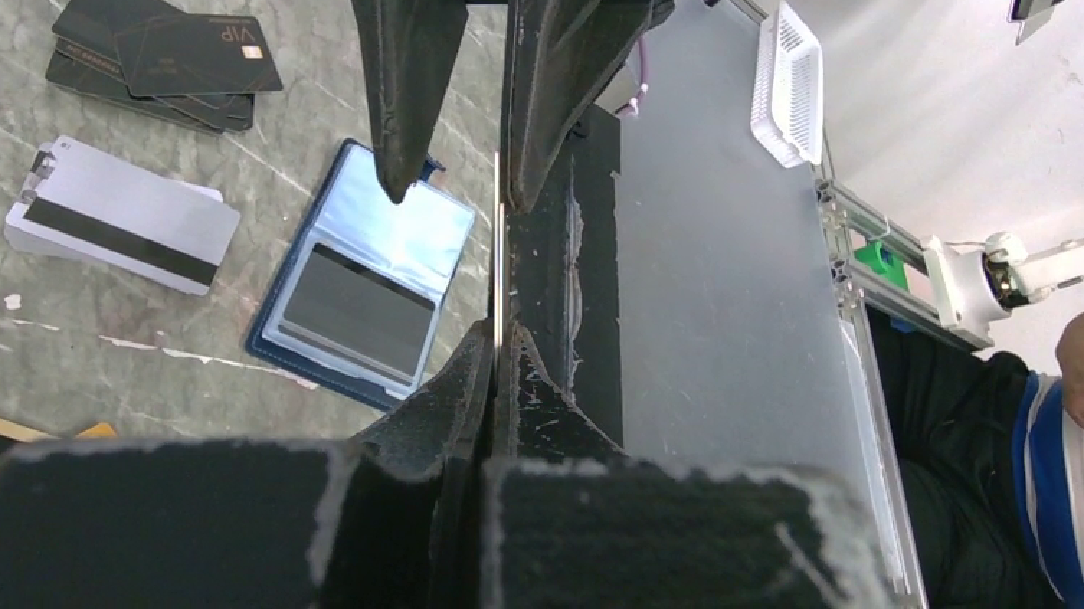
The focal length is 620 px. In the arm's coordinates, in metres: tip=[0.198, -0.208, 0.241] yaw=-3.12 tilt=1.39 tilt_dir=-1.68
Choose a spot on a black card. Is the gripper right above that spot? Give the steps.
Black card: at (193, 53)
Where the gripper would land: (261, 463)
Gap right in the image ≈ -0.085 m
Gap up in the image ≈ 0.221 m
Image right, in the arm's axes = (cos(yaw), sin(yaw)) = (cos(-3.12), sin(-3.12)) = (-1.000, -0.022)
Image up, in the arm's axes = (-sin(yaw), cos(yaw)) = (0.022, -1.000)
Move = gap right · image right + gap up · image up = -0.085 · (-1.000, -0.022) + 0.221 · (0.022, -1.000) = (0.090, -0.219) m
Goal = tip + move = (0.198, -0.208) + (0.090, -0.219) = (0.288, -0.427) m
Length of the move = √(0.090² + (-0.219)²) = 0.237 m
Lined up (within 0.02 m)? 0.237 ≥ 0.02, so no
